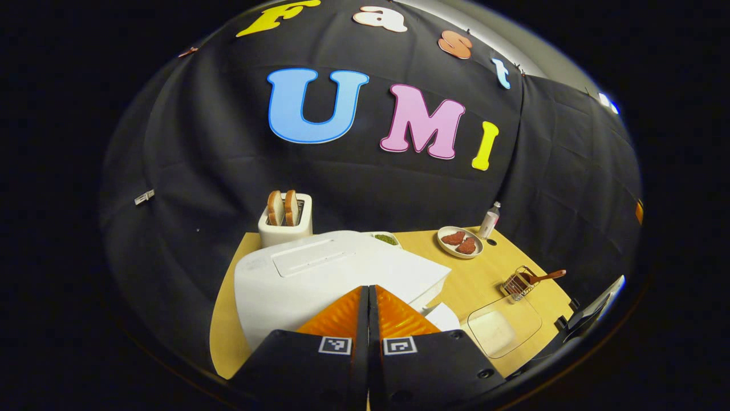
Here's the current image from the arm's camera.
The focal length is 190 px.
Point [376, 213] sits 28.3 in from the camera.
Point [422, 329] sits 3.1 in from the camera.
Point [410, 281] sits 6.8 in from the camera.
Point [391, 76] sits 18.1 in from the camera.
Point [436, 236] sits 27.7 in from the camera.
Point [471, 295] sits 15.8 in from the camera.
